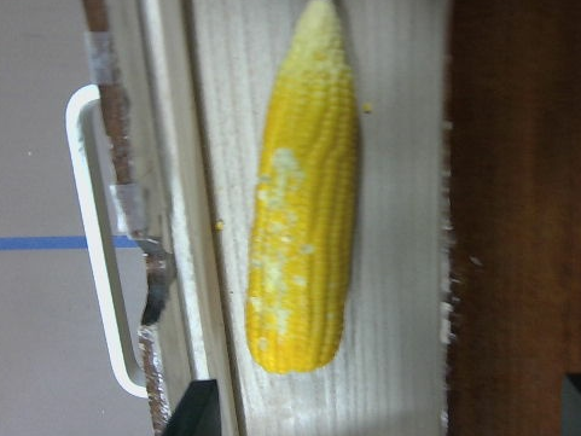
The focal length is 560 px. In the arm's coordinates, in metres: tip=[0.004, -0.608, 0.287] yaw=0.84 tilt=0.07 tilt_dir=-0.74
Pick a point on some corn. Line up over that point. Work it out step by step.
Corn: pixel (306, 191)
Going straight down, the gripper lands at: (366, 236)
Gap right in the image ~ -0.029 m
Gap up in the image ~ 0.037 m
Image right, in the arm's axes = (cos(yaw), sin(yaw)) = (cos(0.84), sin(0.84)) = (0.667, 0.745)
Image up, in the arm's axes = (-sin(yaw), cos(yaw)) = (-0.745, 0.667)
Move = gap right * image right + gap up * image up = -0.029 * (0.667, 0.745) + 0.037 * (-0.745, 0.667) = (-0.047, 0.003) m
New position = tip + move = (0.004, -0.608) + (-0.047, 0.003) = (-0.043, -0.605) m
Distance to move = sqrt((-0.047)**2 + 0.003**2) = 0.047 m
Already lined up (within 0.02 m)? 0.047 >= 0.02, so no
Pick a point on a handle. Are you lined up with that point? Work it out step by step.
Handle: pixel (86, 102)
Going straight down, the gripper lands at: (366, 236)
Gap right in the image ~ -0.135 m
Gap up in the image ~ 0.080 m
Image right, in the arm's axes = (cos(yaw), sin(yaw)) = (cos(0.84), sin(0.84)) = (0.667, 0.745)
Image up, in the arm's axes = (-sin(yaw), cos(yaw)) = (-0.745, 0.667)
Move = gap right * image right + gap up * image up = -0.135 * (0.667, 0.745) + 0.080 * (-0.745, 0.667) = (-0.150, -0.047) m
New position = tip + move = (0.004, -0.608) + (-0.150, -0.047) = (-0.146, -0.655) m
Distance to move = sqrt((-0.150)**2 + (-0.047)**2) = 0.157 m
Lined up (within 0.02 m)? 0.157 >= 0.02, so no
